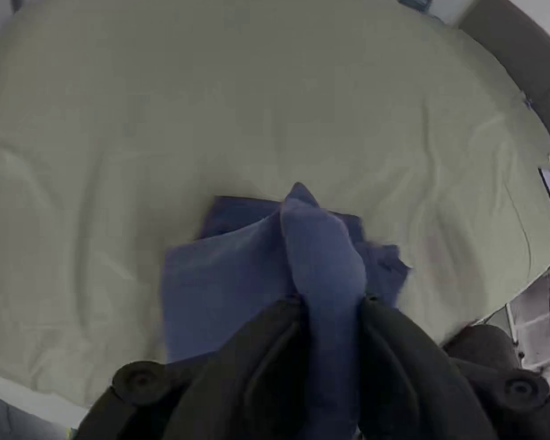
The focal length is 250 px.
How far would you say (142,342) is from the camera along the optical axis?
0.206 meters

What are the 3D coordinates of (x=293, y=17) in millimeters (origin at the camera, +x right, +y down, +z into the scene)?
(17, -445, 438)

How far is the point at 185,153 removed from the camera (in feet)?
0.902

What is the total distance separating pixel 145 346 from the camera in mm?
205

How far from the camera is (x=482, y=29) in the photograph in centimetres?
61.9

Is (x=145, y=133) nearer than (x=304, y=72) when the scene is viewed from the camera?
Yes

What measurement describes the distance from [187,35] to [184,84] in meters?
0.144

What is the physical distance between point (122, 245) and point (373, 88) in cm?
44.4

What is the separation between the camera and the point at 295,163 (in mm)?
295

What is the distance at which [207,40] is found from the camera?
1.164 ft

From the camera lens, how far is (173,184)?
261mm

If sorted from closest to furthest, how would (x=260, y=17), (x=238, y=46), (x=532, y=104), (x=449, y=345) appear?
(x=449, y=345), (x=238, y=46), (x=260, y=17), (x=532, y=104)

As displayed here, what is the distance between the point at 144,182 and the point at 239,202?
11.0cm

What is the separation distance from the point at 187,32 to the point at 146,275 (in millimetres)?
404

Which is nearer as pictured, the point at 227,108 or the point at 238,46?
the point at 227,108

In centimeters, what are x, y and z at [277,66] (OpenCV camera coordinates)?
(-0.6, -24.4, 35.5)

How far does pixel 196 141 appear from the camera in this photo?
283mm

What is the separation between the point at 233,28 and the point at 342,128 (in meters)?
0.297

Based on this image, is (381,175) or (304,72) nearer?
(381,175)

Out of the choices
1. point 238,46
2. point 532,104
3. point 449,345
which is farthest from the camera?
point 532,104

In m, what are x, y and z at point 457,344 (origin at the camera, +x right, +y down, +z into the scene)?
(0.227, 0.181, 0.251)

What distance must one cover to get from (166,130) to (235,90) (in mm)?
113

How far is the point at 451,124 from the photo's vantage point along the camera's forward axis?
38.7 cm
